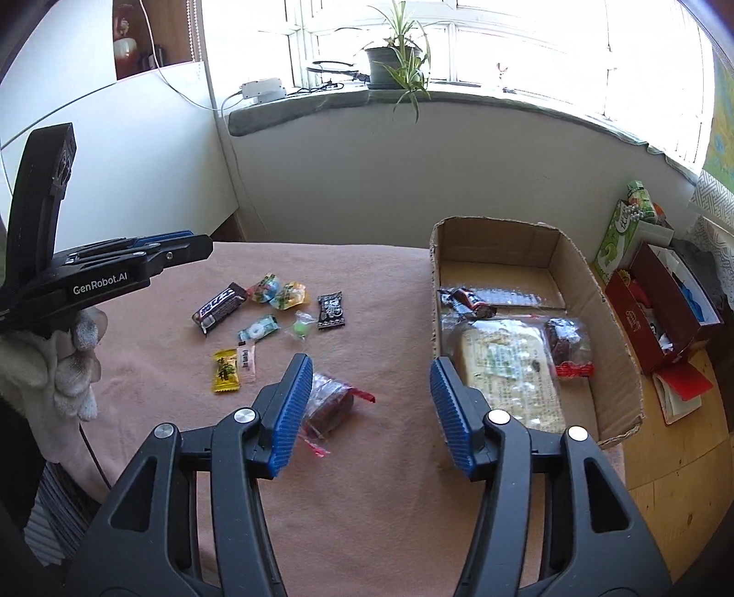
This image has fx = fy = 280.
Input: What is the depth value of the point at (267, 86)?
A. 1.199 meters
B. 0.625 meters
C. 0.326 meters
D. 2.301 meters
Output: B
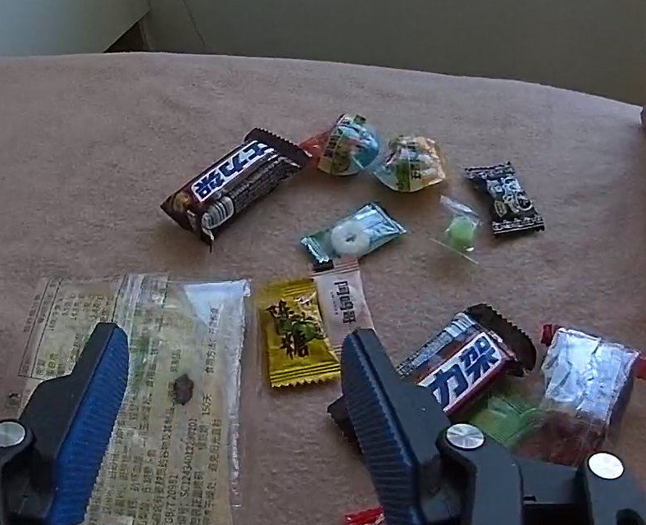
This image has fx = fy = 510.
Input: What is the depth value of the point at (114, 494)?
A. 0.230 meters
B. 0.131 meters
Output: B
